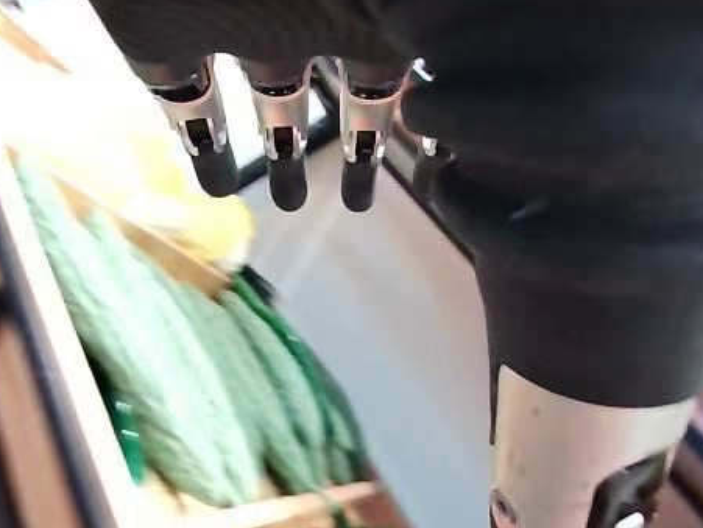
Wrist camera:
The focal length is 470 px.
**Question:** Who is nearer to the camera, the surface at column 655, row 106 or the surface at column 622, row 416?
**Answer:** the surface at column 655, row 106

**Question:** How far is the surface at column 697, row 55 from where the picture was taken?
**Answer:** approximately 0.049 m

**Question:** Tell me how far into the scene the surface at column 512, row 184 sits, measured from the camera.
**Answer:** approximately 0.067 m

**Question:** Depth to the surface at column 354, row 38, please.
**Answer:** approximately 0.084 m

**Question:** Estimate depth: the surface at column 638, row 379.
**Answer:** approximately 0.072 m

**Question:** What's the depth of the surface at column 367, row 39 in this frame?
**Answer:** approximately 0.084 m

